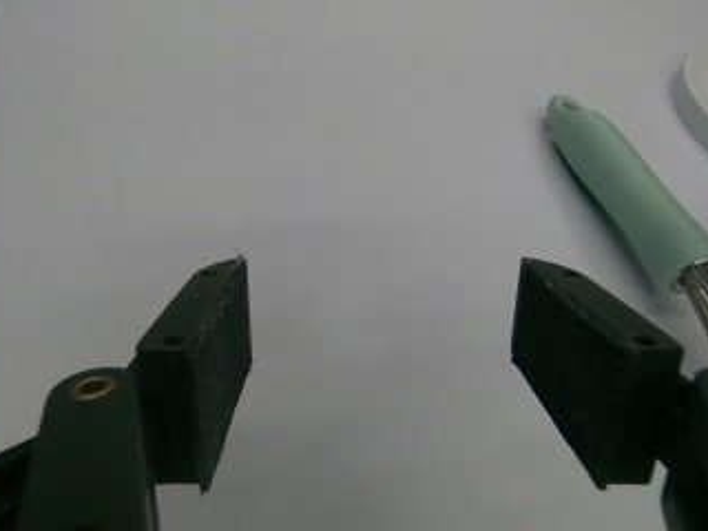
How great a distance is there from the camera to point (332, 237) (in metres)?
0.183

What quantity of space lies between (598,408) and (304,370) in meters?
0.089

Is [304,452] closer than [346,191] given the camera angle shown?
Yes

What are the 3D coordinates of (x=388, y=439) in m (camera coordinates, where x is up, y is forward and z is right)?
(-0.050, 0.138, 0.010)

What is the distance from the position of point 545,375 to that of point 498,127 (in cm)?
18.2

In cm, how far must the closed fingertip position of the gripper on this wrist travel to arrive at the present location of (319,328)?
4.8

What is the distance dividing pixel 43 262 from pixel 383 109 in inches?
6.55

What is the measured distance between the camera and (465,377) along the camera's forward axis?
0.154 m

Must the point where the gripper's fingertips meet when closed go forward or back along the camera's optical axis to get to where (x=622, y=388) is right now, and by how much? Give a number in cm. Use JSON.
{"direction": "back", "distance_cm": 4.2}

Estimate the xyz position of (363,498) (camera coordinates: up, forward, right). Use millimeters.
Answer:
(-62, 127, 2)

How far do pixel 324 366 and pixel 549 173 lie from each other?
147 mm

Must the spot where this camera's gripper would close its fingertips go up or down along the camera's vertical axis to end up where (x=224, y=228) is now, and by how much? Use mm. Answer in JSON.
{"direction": "up", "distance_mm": 21}

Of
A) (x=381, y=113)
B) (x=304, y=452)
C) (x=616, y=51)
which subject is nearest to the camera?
(x=304, y=452)

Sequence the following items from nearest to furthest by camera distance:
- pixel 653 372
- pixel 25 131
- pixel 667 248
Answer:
pixel 653 372 < pixel 667 248 < pixel 25 131

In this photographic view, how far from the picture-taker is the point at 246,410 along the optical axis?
13.7cm

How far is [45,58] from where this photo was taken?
0.234m

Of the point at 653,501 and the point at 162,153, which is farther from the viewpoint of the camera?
the point at 162,153

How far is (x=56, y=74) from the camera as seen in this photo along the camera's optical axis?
0.226m

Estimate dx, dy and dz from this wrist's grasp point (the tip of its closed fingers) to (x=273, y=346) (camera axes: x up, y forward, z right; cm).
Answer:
(-1.8, 3.7, -3.0)

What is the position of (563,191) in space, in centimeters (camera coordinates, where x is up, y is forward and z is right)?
(3.3, 22.0, 9.4)

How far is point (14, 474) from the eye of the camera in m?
0.061

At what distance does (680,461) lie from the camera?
0.221ft

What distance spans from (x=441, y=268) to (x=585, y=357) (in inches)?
4.02

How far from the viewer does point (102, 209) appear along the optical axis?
177 mm

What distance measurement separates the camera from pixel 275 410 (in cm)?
13.8

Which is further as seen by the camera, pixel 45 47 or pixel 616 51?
pixel 616 51

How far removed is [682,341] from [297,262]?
141 mm
